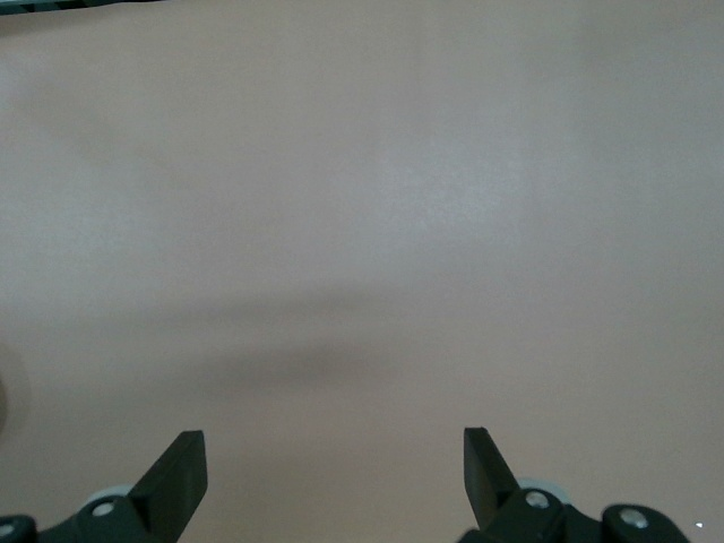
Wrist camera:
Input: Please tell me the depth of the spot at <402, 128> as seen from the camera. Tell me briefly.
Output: The spot at <402, 128> sits about 60 cm away.
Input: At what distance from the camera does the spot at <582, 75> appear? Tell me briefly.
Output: That's 59 cm.
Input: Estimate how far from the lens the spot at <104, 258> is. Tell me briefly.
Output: Roughly 63 cm from the viewpoint.
